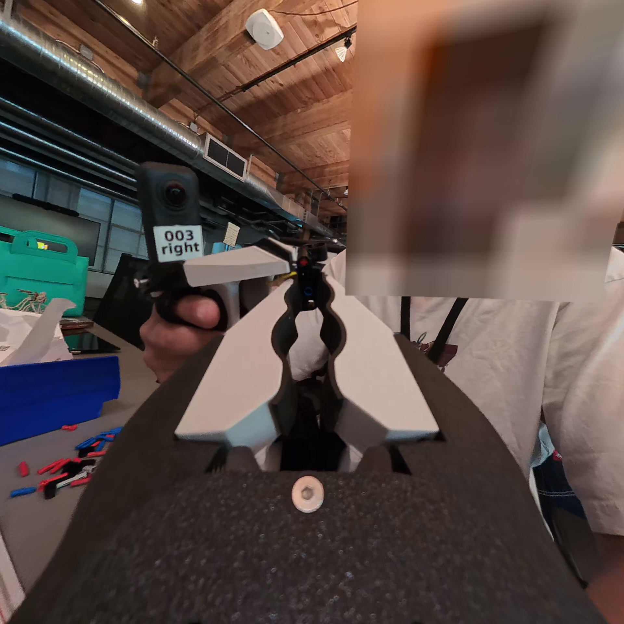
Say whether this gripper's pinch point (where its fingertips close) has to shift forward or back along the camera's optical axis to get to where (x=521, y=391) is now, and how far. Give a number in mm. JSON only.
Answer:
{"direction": "forward", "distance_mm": 176}

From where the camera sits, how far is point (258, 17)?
6.602 feet

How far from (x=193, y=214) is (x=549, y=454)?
0.512m

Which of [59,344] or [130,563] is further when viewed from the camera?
[59,344]

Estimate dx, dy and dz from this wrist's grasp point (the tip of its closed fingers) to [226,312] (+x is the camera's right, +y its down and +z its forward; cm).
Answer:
(-5.0, 1.5, -0.2)

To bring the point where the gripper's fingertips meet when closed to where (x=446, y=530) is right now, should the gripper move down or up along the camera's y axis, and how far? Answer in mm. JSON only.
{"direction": "down", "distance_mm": 52}

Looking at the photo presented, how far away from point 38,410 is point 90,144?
17.806 ft

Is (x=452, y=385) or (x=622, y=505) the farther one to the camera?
(x=622, y=505)

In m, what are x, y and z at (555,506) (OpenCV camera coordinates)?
(0.388, 0.310, 0.417)

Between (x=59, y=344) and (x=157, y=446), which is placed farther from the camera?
(x=59, y=344)

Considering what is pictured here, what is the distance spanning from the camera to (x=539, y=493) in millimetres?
449

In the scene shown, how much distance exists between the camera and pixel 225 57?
2.489m

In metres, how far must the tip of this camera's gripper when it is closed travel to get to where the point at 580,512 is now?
0.613

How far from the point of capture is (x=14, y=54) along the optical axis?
2.256 m

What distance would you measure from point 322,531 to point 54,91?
560.1cm

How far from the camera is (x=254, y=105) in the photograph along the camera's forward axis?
11.697 ft

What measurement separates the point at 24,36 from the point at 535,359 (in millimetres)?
4048

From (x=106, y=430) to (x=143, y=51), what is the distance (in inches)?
175.58

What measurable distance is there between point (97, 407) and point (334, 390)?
1.583 ft

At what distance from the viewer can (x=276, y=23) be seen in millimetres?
2067

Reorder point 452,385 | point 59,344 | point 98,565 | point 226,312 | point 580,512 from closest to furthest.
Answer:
point 98,565 < point 452,385 < point 226,312 < point 59,344 < point 580,512

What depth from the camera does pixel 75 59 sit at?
2.484 m

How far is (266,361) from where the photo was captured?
8.5 centimetres

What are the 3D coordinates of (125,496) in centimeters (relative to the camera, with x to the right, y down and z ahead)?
(-3.7, 3.7, 5.3)

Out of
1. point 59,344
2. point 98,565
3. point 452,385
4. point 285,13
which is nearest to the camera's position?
point 98,565

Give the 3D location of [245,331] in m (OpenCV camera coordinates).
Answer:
(-0.025, 0.007, 0.097)

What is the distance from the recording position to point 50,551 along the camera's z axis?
0.692 ft
